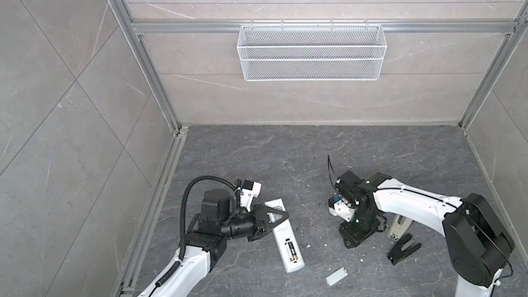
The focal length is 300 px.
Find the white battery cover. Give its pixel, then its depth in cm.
(335, 277), 85.2 cm
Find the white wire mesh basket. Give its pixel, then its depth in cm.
(293, 58), 95.2 cm
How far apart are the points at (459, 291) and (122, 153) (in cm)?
96.1
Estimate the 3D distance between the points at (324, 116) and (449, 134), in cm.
50.6
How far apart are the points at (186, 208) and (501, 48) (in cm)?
106.6
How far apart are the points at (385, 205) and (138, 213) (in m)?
0.837
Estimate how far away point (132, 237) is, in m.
0.980
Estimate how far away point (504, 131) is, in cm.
104.4
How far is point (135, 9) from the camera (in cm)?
90.8
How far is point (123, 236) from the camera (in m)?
0.939
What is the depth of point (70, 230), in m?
0.733
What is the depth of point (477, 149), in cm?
120.6
